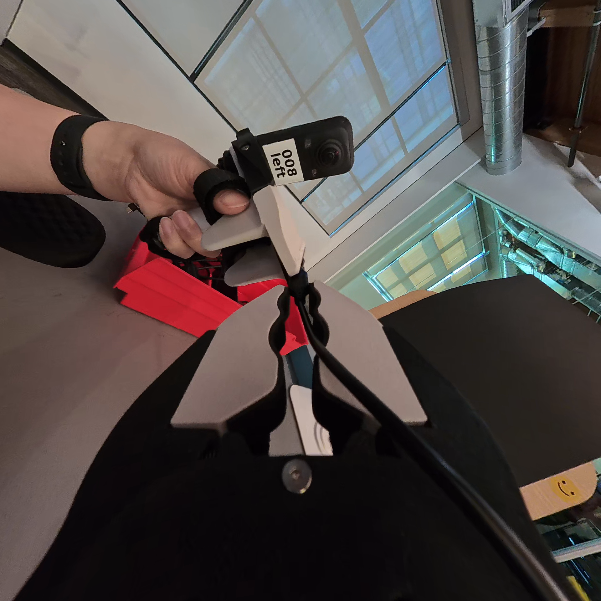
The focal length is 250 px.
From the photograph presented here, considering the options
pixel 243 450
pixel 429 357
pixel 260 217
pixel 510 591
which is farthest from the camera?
pixel 429 357

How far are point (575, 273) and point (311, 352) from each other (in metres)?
3.860

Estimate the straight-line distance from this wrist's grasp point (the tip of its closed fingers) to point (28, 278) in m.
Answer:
0.311

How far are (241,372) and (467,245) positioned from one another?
575.9cm

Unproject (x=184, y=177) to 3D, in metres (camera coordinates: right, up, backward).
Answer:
(-0.084, 0.089, -0.183)

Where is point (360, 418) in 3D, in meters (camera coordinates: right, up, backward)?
(0.015, -0.031, -0.065)

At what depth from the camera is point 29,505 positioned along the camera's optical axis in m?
0.179

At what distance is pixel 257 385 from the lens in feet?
0.241

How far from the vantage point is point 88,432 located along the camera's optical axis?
0.749 feet

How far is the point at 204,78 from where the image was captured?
215.8 centimetres

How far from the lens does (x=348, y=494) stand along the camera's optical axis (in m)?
0.048

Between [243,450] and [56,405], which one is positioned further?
[56,405]

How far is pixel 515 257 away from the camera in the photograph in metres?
3.879

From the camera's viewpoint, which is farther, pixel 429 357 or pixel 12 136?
pixel 429 357

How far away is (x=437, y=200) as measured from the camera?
3.411 metres

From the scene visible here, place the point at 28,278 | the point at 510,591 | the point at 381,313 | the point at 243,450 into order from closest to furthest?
the point at 510,591
the point at 243,450
the point at 28,278
the point at 381,313

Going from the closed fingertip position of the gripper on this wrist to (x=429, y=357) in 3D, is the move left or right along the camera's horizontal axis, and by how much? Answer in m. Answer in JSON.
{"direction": "right", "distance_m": 0.216}

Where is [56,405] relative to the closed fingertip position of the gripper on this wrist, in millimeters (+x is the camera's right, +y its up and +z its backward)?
(-214, -99, -77)

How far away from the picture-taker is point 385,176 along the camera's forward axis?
3.317 meters

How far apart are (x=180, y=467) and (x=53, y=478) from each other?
0.238 metres

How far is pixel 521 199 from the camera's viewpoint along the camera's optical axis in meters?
2.636

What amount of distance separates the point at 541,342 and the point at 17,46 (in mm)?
3221

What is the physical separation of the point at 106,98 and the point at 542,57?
396.8cm

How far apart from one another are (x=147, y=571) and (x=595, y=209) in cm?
351.4

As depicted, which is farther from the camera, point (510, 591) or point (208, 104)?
point (208, 104)

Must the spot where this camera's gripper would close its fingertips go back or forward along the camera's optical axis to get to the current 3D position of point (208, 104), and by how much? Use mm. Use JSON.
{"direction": "forward", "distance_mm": 2087}

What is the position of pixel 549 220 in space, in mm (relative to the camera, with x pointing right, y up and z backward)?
(2372, 763, -2405)
